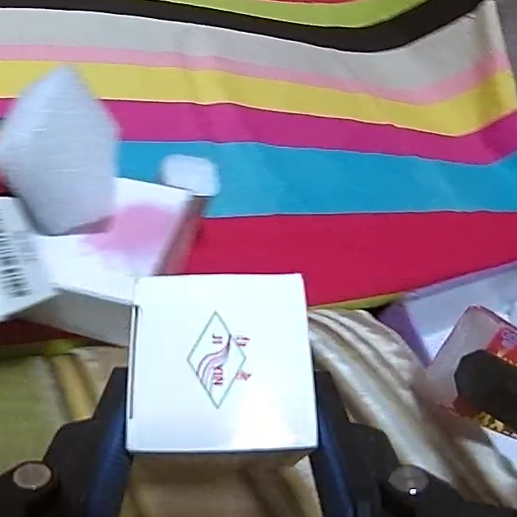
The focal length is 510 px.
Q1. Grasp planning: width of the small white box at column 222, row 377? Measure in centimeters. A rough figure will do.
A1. About 4 centimeters.

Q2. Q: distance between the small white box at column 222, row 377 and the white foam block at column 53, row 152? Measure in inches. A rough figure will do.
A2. About 5 inches.

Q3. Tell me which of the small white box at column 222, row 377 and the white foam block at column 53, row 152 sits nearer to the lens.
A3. The small white box.

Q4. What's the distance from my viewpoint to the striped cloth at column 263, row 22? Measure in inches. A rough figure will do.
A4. About 19 inches.

